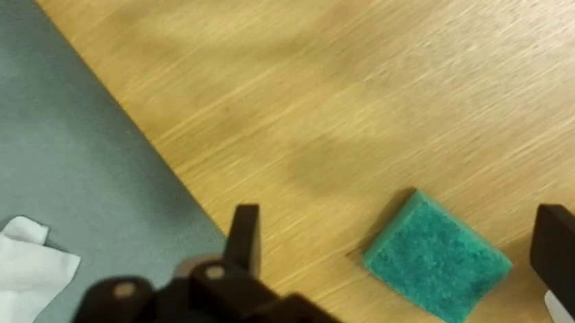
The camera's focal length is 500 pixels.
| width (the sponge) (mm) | 88 |
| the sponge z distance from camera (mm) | 340 |
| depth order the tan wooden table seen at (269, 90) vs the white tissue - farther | white tissue |
